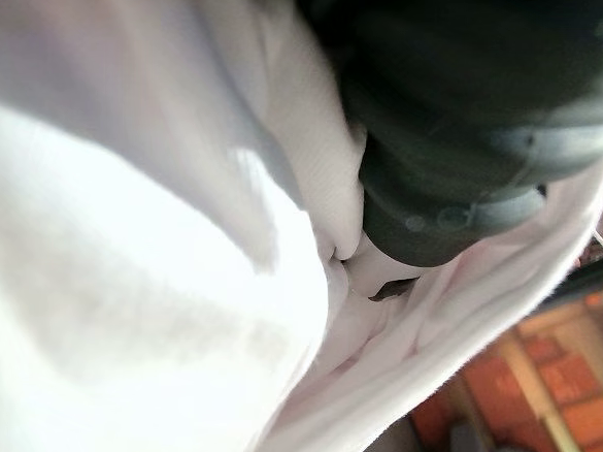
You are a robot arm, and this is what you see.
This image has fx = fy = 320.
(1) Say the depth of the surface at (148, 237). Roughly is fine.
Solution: Estimated at 0.05 metres.
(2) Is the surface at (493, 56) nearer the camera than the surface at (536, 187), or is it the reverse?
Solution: The surface at (493, 56) is in front.
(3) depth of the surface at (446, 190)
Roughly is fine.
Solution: 0.07 metres from the camera.
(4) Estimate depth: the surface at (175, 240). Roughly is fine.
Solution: The camera is 0.06 metres from the surface at (175, 240).
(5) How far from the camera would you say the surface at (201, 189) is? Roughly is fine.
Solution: About 0.06 metres from the camera.
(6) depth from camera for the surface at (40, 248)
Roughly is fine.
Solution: Close to 0.05 metres.
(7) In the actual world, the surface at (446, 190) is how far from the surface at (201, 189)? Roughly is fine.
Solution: Somewhere around 0.05 metres.
